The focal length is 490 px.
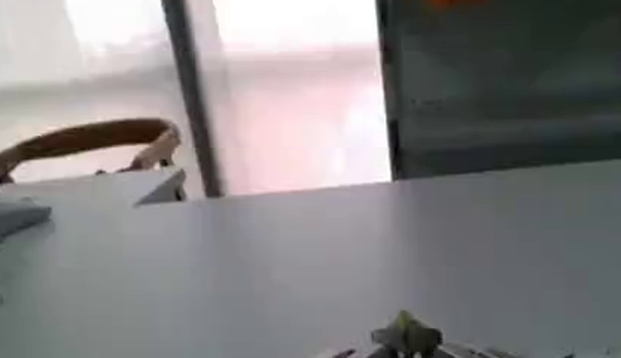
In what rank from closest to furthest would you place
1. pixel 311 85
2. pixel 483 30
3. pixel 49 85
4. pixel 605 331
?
pixel 605 331 < pixel 483 30 < pixel 311 85 < pixel 49 85

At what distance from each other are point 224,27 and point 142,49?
0.310 m

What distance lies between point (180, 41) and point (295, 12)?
40.5cm

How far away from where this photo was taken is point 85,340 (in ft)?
1.214

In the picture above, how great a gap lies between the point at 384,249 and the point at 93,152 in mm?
1663

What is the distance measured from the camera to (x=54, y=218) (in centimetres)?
68.1

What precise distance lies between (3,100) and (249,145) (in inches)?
35.56

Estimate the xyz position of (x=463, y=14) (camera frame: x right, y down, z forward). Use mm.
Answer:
(437, -466, 1380)

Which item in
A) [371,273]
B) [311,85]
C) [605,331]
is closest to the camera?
[605,331]

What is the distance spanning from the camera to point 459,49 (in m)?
1.409

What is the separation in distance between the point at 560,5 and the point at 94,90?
5.155 feet

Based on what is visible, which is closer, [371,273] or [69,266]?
[371,273]

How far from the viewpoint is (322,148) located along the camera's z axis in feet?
5.815

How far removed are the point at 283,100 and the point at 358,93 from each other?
10.30 inches

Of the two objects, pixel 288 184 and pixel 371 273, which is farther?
pixel 288 184

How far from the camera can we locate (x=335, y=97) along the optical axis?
1.710 meters

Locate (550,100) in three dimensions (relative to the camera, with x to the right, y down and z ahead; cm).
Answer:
(64.9, -21.4, 127.4)

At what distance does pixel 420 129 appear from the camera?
3.874ft

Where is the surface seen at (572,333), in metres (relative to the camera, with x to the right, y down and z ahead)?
(0.160, 0.094, 0.276)

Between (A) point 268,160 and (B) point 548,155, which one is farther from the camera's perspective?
(A) point 268,160

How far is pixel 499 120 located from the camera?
1.159 m

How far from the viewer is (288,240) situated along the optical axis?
1.597 ft

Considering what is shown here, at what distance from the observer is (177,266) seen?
1.542 feet
